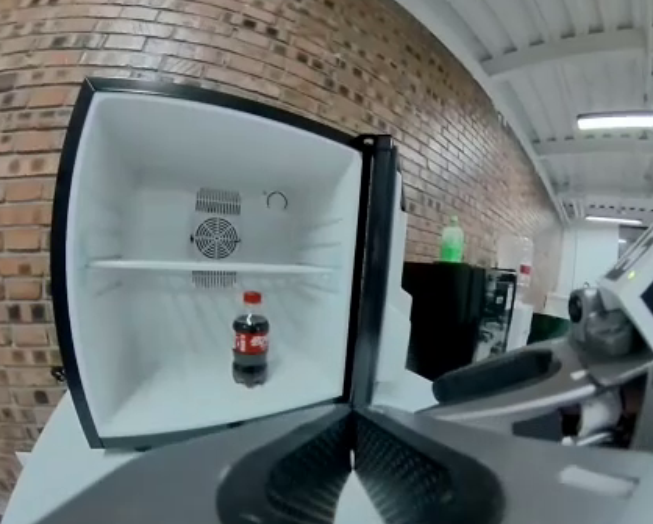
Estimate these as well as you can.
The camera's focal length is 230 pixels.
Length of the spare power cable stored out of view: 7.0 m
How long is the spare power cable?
The spare power cable is 7.0 m long.
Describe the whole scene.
A small open fridge with a white interior stands against a brick wall, with a bottle of cola inside. To the right are a black appliance with a green bottle on top and some machinery, under a white ceiling with lights. A dark gripper reaches in from the bottom of the view.
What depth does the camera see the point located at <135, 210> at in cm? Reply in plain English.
The camera is separated from the point located at <135, 210> by 38 centimetres.
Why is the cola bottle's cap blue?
It isn't blue; it's red.
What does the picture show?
A gripper's view of an open mini fridge holding a cola bottle, set against a brick wall.
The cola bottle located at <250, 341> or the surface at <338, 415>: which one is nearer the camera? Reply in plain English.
In the comparison between the cola bottle located at <250, 341> and the surface at <338, 415>, the closer to the camera is the surface at <338, 415>.
